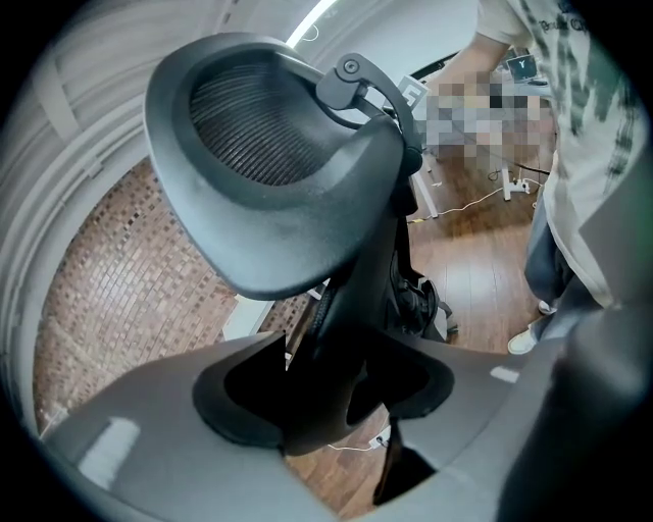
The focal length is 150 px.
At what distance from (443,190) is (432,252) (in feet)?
3.036

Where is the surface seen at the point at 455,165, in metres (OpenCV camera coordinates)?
(1.725, -1.234, 1.513)

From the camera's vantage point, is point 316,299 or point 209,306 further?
point 316,299

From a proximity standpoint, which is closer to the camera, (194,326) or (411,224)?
(194,326)

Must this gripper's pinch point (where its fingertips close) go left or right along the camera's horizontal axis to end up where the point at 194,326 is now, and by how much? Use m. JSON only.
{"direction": "left", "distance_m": 1.133}

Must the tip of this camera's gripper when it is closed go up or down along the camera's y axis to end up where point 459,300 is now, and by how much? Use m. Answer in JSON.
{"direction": "down", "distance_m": 0.223}

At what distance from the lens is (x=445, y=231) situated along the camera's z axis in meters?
1.155

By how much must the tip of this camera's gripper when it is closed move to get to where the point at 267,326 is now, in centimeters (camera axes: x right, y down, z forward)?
(-61.6, 66.4, 134.1)

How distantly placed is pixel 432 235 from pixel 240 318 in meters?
1.777

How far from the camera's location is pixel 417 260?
1.205 meters

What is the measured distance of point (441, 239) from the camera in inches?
45.25

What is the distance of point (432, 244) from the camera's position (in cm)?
119.5

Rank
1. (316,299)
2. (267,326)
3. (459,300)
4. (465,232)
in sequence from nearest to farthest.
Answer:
1. (459,300)
2. (465,232)
3. (267,326)
4. (316,299)

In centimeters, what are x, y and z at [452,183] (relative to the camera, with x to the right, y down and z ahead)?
(147.5, -87.7, 140.0)

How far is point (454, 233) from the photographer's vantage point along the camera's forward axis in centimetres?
107.3

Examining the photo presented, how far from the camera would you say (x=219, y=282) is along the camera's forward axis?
1207mm

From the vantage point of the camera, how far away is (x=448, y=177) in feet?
4.897

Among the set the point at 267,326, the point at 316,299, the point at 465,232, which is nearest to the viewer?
the point at 465,232

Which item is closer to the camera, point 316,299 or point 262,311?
point 262,311

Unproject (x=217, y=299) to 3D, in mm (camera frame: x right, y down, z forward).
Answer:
(-967, 372, 1175)

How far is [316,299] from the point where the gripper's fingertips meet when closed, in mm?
1848

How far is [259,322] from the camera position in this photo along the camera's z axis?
84.6cm

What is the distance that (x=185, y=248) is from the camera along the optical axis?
1034 millimetres

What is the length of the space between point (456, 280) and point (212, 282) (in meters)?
1.928

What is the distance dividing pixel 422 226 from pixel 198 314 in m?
2.231

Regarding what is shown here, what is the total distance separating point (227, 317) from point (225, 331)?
151mm

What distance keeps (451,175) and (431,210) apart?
806 millimetres
